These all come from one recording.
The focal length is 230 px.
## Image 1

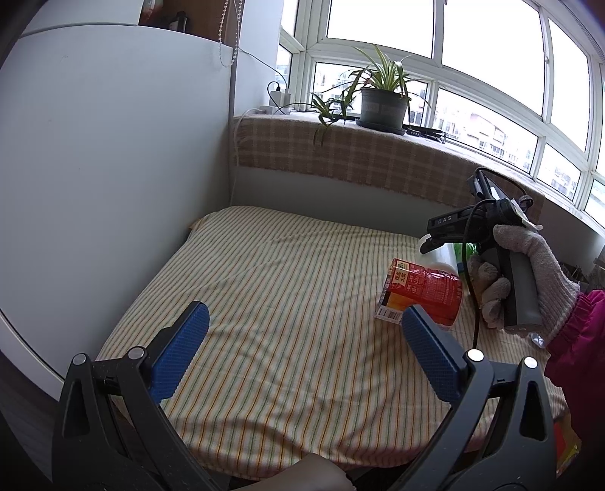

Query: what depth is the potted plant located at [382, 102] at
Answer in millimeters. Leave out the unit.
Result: 495
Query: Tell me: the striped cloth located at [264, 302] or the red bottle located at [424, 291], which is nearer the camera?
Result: red bottle
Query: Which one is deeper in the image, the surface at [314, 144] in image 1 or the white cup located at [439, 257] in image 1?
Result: surface at [314, 144] in image 1
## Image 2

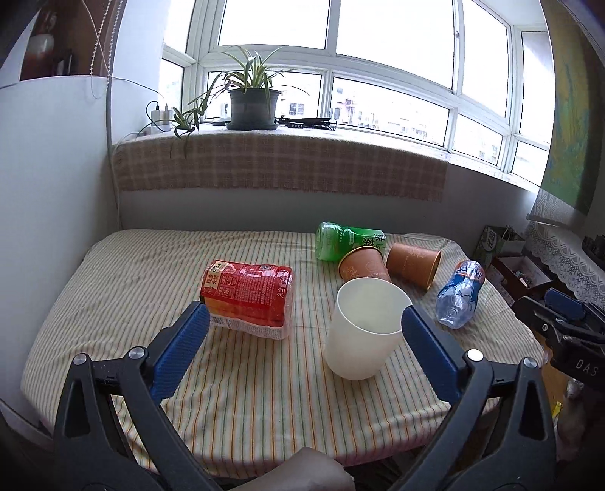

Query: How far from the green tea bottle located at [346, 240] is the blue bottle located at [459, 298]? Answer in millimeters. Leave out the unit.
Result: 198
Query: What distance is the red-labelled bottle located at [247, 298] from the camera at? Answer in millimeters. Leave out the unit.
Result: 216
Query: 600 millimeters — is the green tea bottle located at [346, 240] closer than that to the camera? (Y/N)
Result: Y
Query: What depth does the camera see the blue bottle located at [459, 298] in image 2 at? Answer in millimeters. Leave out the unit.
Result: 247
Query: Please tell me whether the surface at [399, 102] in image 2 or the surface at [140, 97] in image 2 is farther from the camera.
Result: surface at [399, 102] in image 2
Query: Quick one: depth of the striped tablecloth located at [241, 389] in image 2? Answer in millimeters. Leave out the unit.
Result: 191
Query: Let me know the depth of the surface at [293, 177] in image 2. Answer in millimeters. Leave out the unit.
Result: 520
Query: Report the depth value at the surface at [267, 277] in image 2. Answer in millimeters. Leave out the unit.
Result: 226
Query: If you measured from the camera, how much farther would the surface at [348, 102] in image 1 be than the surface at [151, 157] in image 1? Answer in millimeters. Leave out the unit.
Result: 121
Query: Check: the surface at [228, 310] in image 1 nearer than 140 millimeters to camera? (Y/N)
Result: N
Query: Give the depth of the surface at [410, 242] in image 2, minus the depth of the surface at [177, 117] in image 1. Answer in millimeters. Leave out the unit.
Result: 134
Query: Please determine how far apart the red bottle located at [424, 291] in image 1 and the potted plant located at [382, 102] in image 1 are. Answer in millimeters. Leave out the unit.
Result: 493
